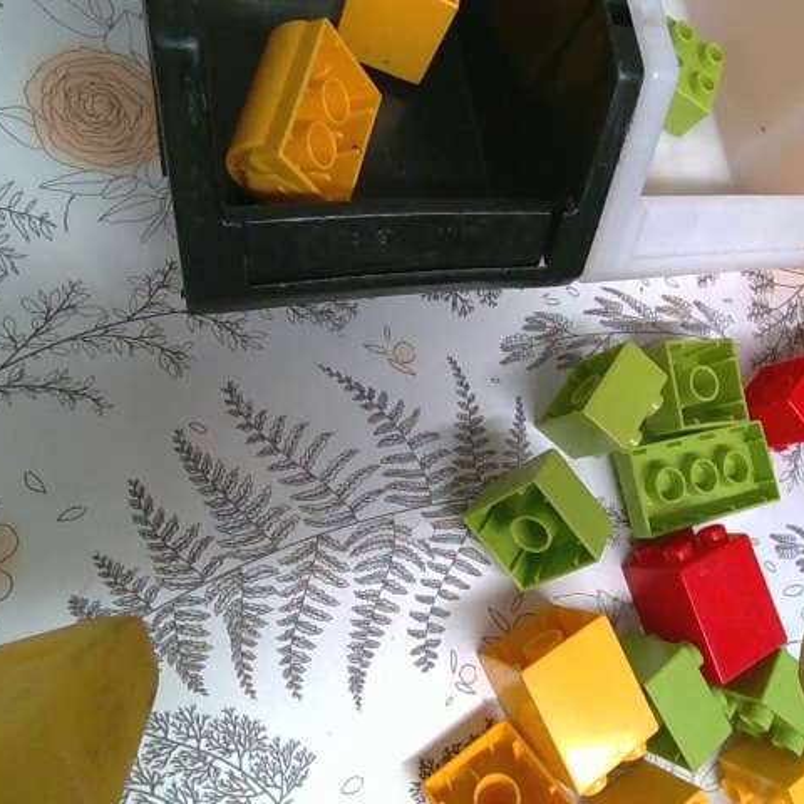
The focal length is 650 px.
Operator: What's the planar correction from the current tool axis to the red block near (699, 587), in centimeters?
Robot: 7.2 cm right, 7.0 cm down
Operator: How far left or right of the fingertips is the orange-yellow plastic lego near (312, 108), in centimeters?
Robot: 4.7 cm left
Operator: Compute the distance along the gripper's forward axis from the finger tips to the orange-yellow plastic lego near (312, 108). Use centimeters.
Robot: about 13.7 cm
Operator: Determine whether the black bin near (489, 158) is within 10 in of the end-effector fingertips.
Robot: yes
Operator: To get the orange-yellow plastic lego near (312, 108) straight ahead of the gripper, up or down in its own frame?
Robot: up
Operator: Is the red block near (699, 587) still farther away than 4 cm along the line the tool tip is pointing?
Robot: yes
